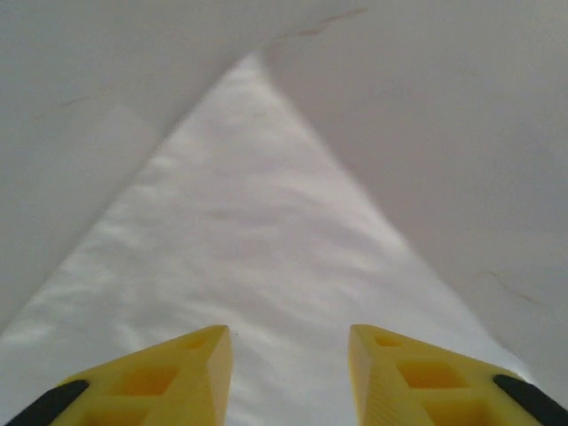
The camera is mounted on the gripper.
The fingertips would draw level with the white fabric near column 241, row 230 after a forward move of 9.6 centimeters.
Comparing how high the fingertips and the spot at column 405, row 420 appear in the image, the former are higher.
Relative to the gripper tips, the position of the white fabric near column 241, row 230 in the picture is higher.
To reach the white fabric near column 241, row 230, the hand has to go left.
